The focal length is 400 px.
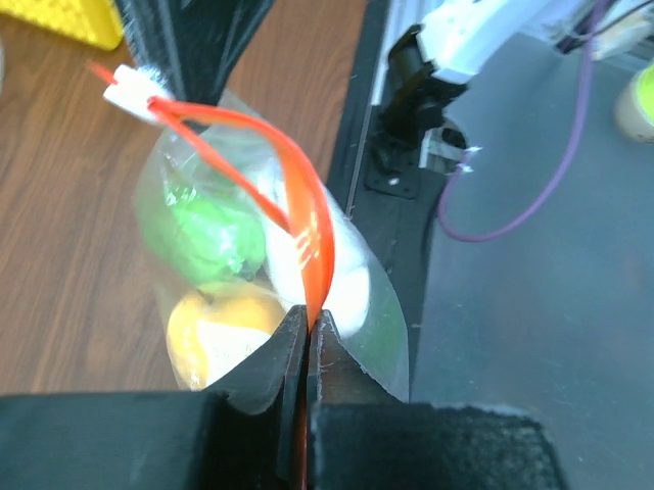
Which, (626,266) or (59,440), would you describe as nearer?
(59,440)

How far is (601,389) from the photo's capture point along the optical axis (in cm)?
50.5

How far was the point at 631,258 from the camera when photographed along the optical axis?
0.572m

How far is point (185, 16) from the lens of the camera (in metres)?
0.124

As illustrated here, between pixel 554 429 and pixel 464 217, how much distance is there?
281mm

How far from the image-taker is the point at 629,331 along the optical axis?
539 mm

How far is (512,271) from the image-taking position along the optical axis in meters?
0.523

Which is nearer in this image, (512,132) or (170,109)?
(170,109)

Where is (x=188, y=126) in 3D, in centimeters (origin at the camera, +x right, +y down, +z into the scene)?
(-4.7, -4.0, 12.8)

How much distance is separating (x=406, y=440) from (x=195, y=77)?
0.128m

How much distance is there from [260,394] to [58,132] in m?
0.507

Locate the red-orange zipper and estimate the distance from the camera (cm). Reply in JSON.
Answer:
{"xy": [307, 235], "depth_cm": 12.2}

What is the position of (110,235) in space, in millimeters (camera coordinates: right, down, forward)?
(-243, -14, 432)

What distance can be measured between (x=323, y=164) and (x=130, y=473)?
1.637ft

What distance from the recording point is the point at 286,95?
20.79 inches

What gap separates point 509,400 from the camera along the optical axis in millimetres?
474

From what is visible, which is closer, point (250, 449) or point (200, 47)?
point (250, 449)

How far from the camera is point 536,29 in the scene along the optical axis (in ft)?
2.121
